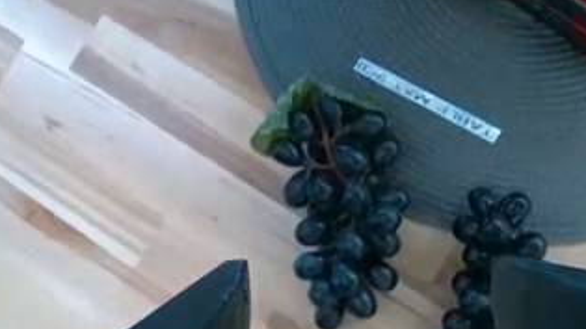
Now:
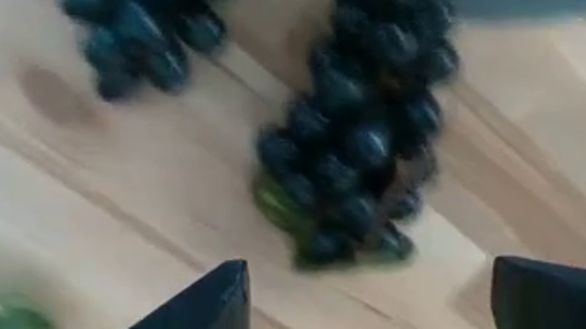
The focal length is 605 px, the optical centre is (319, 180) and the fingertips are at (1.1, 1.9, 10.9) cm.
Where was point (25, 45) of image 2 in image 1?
[271, 299]
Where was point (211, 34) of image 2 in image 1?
[387, 279]
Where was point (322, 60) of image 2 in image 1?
[461, 285]
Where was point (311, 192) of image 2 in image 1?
out of view
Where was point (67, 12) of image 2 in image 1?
[299, 275]
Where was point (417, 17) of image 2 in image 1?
[520, 249]
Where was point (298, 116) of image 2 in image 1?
[450, 323]
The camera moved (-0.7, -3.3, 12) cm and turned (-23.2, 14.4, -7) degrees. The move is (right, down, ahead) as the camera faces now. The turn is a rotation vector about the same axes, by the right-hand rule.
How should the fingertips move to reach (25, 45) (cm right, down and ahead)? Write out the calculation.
Match in image 1: (271, 299)
Lens distortion: small
Without the rotation = (271, 299) rotated by (23.2, -14.4, 7) degrees = (109, 32)
Disparity in x = 109 - 25 = 84 px
Pixels from centre = 109 - 319 = -210 px
Depth = (focal length · move right - pixels from centre · move ahead) / disparity = (605 · (-0.7) - (-210) · 12) / 84 = (-423.5 - (-2520)) / 84 = 2096.5 / 84 = 25.0 cm
Right of the camera ≈ -12.3 cm
Down from the camera ≈ -5.6 cm
From the fingertips = (right, down, depth) - fingertips = (-12.3, -5.6, 25.0) - (1.1, 1.9, 10.9) = (-13.4, -7.5, 14.1) cm
Would the fingertips close on that exact spot? no
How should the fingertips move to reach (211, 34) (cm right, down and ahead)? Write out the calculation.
Match in image 1: (387, 279)
Lens distortion: small, but there's too little parallax to triangulate reliably
Depth ≈ 22.1 cm
Right of the camera = (x - centre x) · depth / focal length = (211 - 319) · 22.1 / 605 = -3.9 cm
Down from the camera = (y - centre y) · depth / focal length = (34 - 180) · 22.1 / 605 = -5.3 cm
From the fingertips = (right, down, depth) - fingertips = (-3.9, -5.3, 22.1) - (1.1, 1.9, 10.9) = (-5.0, -7.2, 11.2) cm
Would the fingertips close on that exact spot? no
